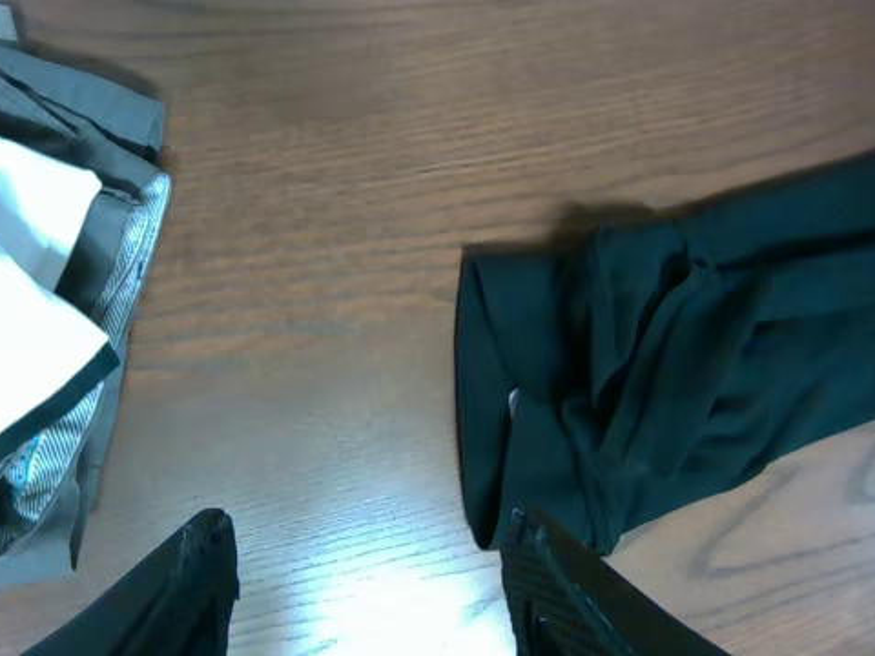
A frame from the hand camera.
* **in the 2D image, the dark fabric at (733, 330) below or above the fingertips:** Above.
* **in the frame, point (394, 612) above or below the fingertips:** Below.
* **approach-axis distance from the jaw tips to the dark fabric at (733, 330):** 263 millimetres.
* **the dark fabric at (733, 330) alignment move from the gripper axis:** 229 millimetres to the right / 93 millimetres down.
